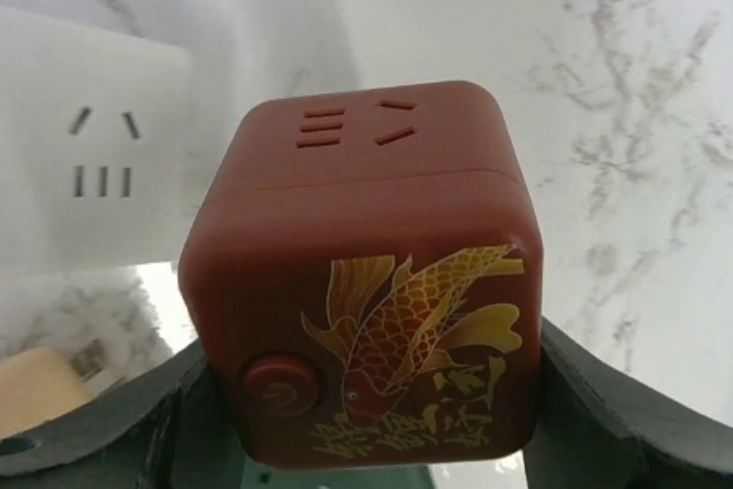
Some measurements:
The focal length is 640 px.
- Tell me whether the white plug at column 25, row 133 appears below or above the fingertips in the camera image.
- Above
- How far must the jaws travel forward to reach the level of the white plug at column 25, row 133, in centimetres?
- 2.8 cm
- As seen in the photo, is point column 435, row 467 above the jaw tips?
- No
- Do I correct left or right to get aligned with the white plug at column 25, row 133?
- Left
